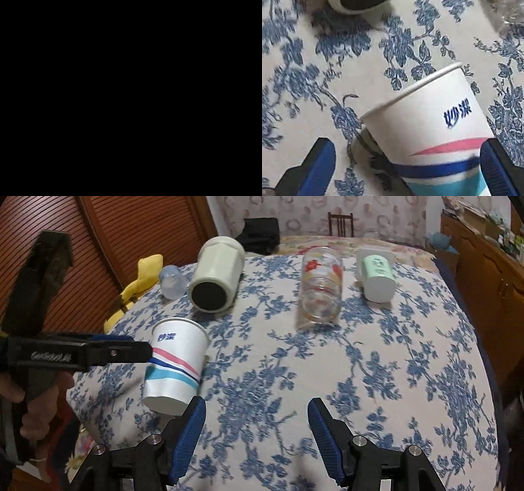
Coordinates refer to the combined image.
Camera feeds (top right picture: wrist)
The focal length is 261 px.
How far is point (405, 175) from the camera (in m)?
0.128
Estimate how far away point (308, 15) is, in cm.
20.0
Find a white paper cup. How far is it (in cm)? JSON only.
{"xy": [440, 145], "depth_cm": 12.0}
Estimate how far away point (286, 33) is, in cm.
18.7
